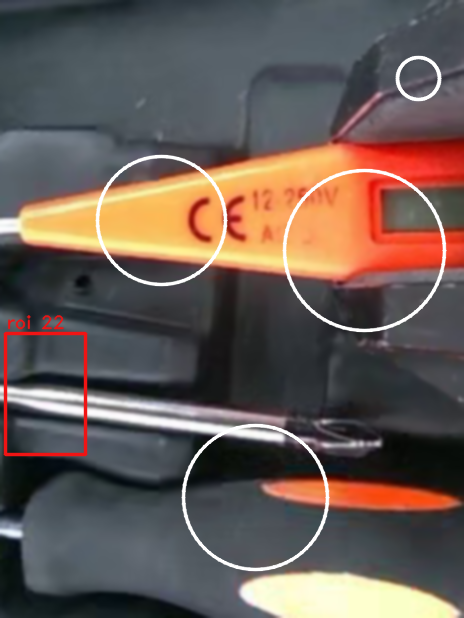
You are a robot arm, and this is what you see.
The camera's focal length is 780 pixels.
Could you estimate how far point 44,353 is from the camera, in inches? approximately 5 in
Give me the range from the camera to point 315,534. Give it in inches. approximately 5 in
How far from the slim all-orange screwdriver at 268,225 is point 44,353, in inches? approximately 2 in
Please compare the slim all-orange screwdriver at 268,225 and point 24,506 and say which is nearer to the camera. the slim all-orange screwdriver at 268,225
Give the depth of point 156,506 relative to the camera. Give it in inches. approximately 5 in
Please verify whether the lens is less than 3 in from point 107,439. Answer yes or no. no
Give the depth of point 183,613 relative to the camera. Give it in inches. approximately 5 in
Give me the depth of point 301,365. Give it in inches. approximately 5 in
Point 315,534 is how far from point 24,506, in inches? approximately 2 in
